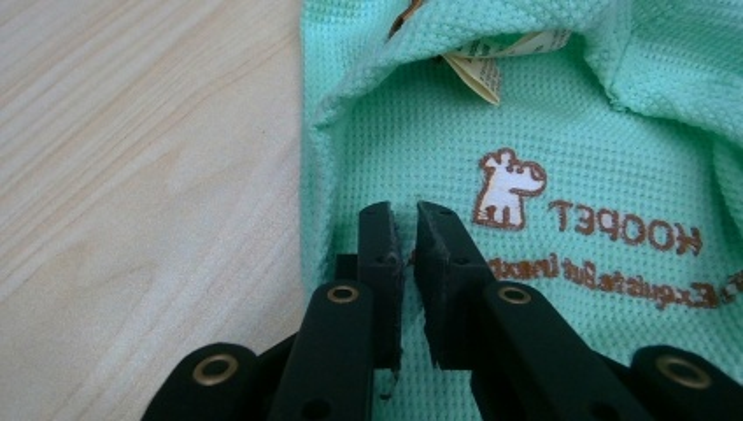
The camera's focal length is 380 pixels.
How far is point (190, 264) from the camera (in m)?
0.115
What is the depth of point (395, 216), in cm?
10.1
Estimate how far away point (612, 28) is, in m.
0.110
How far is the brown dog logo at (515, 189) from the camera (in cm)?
9.7
